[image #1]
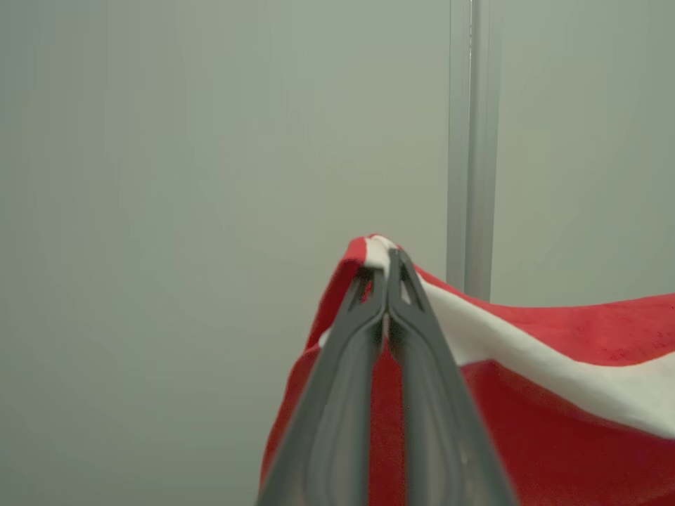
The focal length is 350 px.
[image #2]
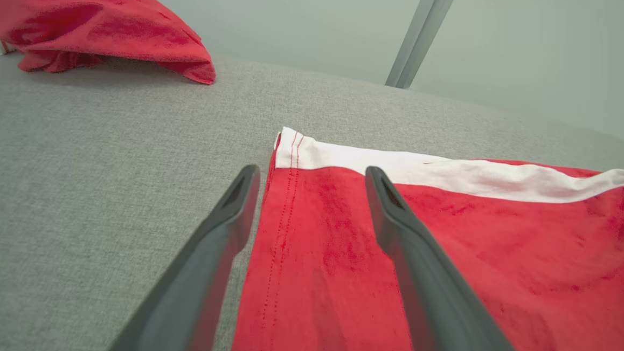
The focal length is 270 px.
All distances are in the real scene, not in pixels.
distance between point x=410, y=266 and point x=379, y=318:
8 cm.
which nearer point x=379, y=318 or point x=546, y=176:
Point x=379, y=318.
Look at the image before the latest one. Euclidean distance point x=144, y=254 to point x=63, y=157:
13 cm.
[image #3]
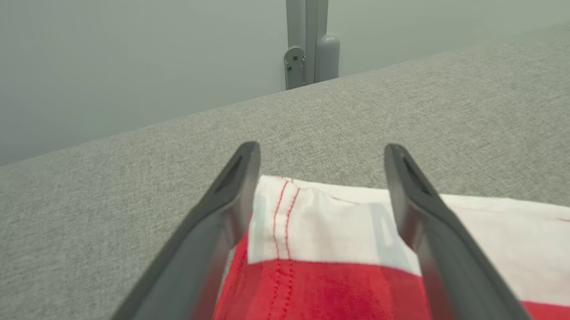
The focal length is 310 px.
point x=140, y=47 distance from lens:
41 cm.
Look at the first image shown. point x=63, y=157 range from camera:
38 cm.
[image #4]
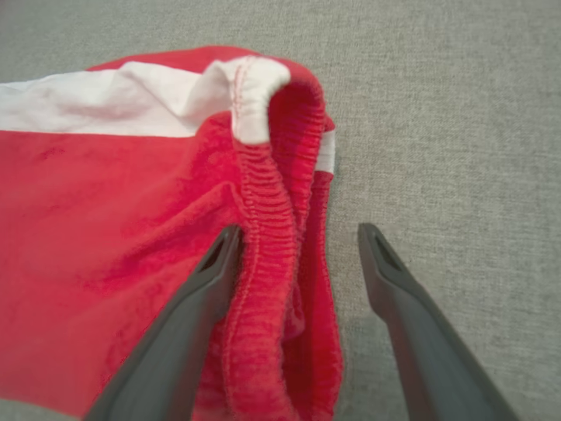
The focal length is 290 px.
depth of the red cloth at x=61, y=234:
14 cm.
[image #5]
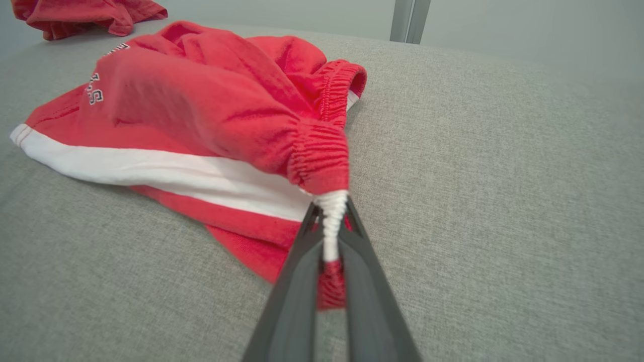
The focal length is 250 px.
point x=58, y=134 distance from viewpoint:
20 cm.
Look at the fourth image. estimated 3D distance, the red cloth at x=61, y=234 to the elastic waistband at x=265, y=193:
11 cm.
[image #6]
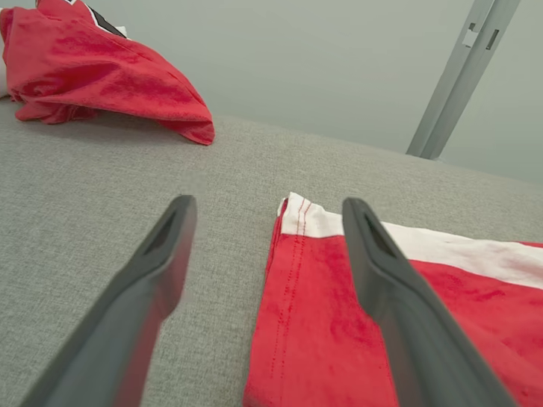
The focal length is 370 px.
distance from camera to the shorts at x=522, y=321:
23 cm.
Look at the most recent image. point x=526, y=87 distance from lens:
68 cm.
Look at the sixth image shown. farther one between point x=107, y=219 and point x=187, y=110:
Point x=187, y=110.
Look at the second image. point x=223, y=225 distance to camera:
8 cm.
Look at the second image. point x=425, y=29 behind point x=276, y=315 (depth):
47 cm.
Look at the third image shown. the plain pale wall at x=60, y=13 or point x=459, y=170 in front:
Point x=459, y=170.
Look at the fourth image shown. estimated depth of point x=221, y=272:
8 cm.
